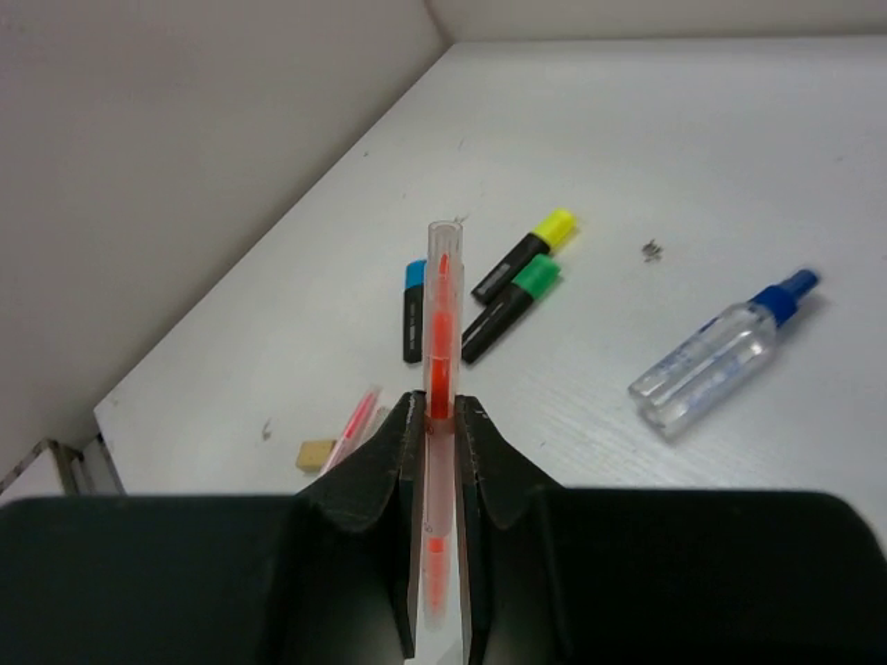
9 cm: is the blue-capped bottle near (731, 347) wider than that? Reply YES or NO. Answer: NO.
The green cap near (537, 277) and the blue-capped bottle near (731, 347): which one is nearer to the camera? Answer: The blue-capped bottle is the nearer one.
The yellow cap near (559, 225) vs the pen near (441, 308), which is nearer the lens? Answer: The pen is nearer the lens.
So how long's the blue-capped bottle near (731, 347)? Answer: Estimated 13.0 cm.
